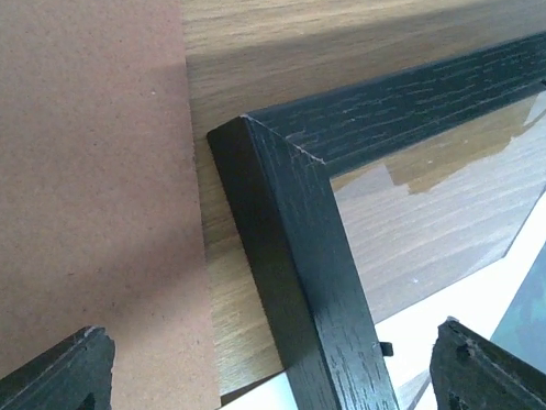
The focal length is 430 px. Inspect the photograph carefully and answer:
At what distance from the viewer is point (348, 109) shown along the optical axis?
4.55 inches

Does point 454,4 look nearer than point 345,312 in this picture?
No

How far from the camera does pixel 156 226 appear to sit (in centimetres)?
11.3

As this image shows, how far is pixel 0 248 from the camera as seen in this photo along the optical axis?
9.6cm

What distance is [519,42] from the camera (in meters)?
0.159

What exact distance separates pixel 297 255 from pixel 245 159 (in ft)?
0.088

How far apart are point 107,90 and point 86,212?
31 mm

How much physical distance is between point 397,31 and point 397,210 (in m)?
0.068

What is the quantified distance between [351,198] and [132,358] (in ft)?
0.275

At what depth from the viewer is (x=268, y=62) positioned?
0.133m

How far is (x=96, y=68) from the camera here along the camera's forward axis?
0.351ft

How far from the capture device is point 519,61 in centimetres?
15.7

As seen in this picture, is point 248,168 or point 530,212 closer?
point 248,168

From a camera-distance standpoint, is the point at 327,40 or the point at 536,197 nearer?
the point at 327,40

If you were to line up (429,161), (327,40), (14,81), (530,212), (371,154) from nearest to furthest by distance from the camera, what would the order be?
(14,81) < (371,154) < (327,40) < (429,161) < (530,212)

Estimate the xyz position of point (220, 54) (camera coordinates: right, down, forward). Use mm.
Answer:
(-15, -44, 125)

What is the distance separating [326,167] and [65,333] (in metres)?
0.076

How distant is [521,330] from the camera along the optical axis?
19.2cm

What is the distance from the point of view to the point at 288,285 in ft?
0.361

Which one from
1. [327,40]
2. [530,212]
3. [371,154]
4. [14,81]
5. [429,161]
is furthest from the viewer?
[530,212]

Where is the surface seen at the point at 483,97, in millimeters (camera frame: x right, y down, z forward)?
(72, -37, 146)

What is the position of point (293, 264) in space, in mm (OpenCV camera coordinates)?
(5, 14, 105)

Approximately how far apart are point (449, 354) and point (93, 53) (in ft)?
0.355
